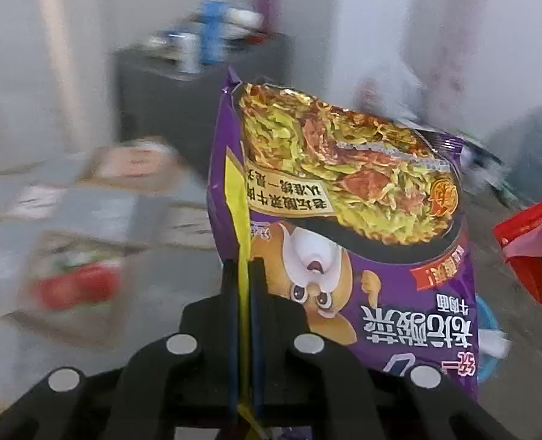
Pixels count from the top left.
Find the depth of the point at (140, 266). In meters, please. It's 0.353 m away.
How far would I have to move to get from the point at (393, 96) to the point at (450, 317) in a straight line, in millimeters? 1401 mm or so.
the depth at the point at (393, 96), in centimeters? Roughly 137.8 cm.
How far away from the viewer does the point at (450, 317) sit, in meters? Looks like 0.147 m.
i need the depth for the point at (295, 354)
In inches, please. Estimated at 3.1 in.
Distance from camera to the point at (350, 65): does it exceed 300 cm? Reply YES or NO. NO
